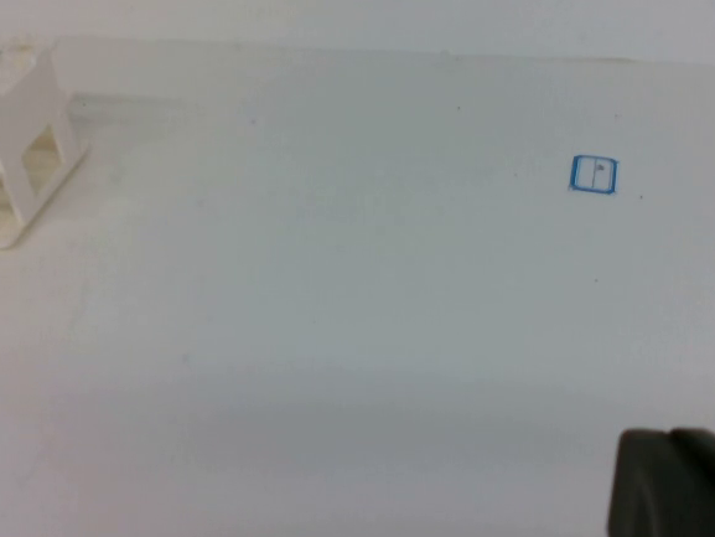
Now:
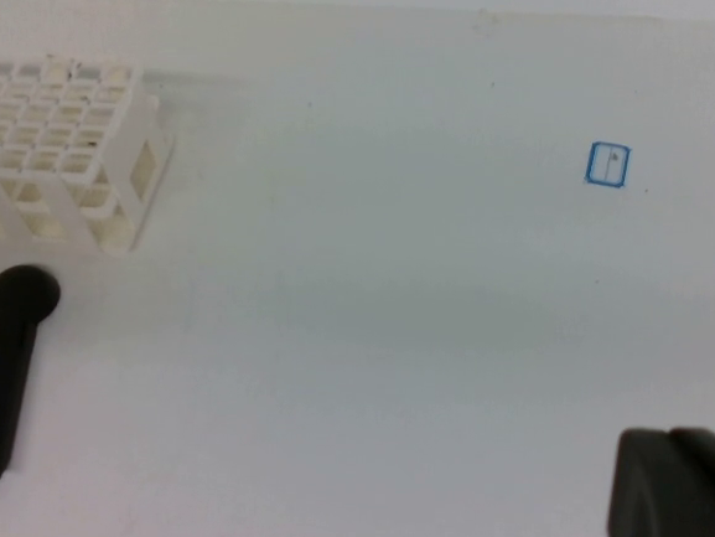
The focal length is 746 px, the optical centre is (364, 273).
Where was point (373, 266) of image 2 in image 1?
[320, 264]
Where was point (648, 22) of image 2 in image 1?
[619, 63]
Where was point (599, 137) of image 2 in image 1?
[581, 150]
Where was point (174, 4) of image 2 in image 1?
[109, 40]
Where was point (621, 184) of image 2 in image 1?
[611, 191]
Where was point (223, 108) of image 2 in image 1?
[152, 122]
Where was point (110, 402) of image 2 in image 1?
out of view
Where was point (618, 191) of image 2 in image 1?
[609, 197]
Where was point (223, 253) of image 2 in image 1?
[132, 251]
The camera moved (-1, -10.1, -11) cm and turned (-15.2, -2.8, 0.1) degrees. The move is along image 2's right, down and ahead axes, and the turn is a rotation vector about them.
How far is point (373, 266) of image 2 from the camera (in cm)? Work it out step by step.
In image 1: (320, 264)
Lens distortion: small
Without the rotation = (320, 264) rotated by (15.2, 2.8, -0.1) degrees = (356, 61)
Shift in y = 61 - 266 = -205 px
Pixels from centre = 61 - 273 = -212 px
Depth = (focal length * move down - pixels from centre * move ahead) / shift = (746 * (-10.1) - (-212) * (-11)) / (-205) = (-7534.6 - 2332) / (-205) = -9866.6 / (-205) = 48.1 cm
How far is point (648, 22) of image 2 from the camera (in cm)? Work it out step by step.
In image 1: (619, 63)
Lens distortion: small
Without the rotation = (619, 63) rotated by (15.2, 2.8, -0.1) degrees = (695, -181)
Shift in y = -181 - 22 = -203 px
Pixels from centre = -181 - 273 = -454 px
Depth = (focal length * move down - pixels from centre * move ahead) / shift = (746 * (-10.1) - (-454) * (-11)) / (-203) = (-7534.6 - 4994) / (-203) = -12528.6 / (-203) = 61.7 cm
